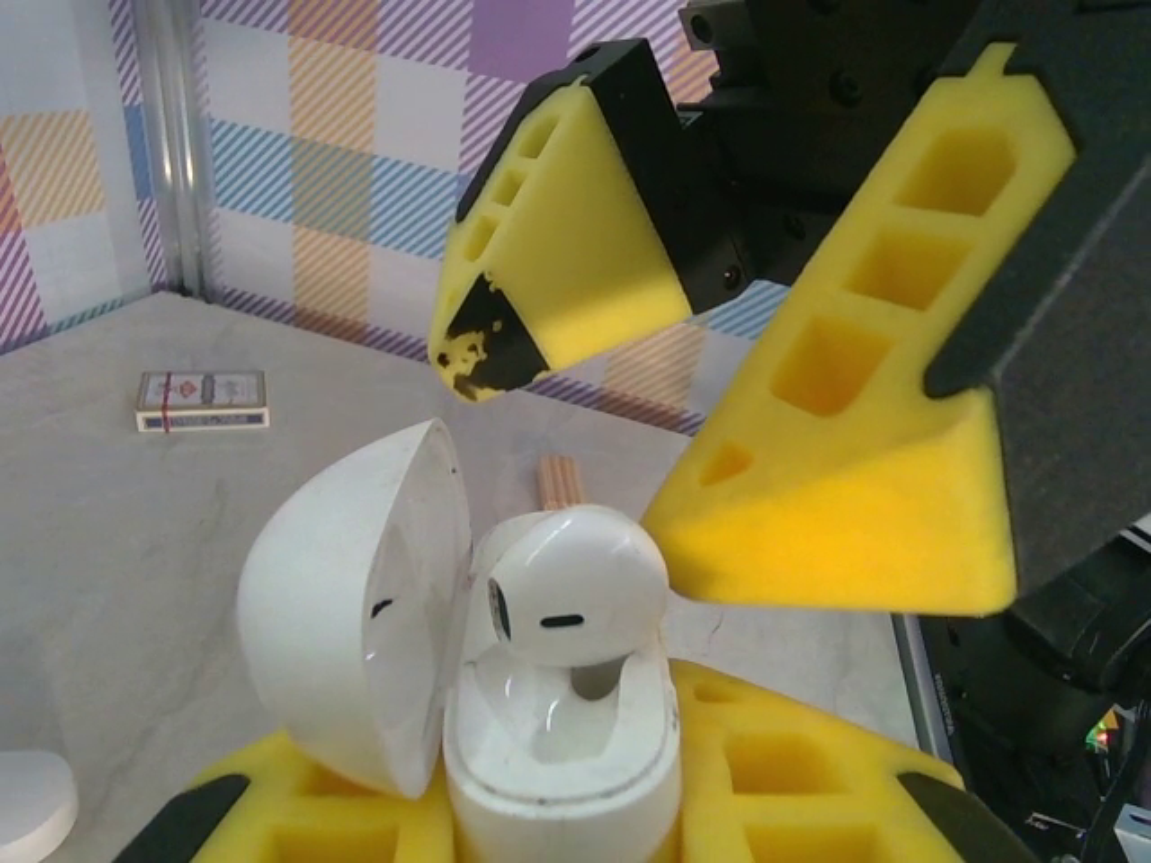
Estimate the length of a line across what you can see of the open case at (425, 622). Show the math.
Real size ≈ 3.8 cm
Edges: (260, 538), (678, 751)
Apparent size = sqrt((678 - 260)^2 + (751 - 538)^2) = 469 px
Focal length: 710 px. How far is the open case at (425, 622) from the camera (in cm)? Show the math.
Depth = focal length * real size / apparent size = 710 * 3.8 / 469 = 5.8 cm
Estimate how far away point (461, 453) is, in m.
0.555
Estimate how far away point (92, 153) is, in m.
0.635
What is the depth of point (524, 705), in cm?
5.8
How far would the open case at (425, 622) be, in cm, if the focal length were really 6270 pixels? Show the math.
Depth = focal length * real size / apparent size = 6270 * 3.8 / 469 = 50.8 cm
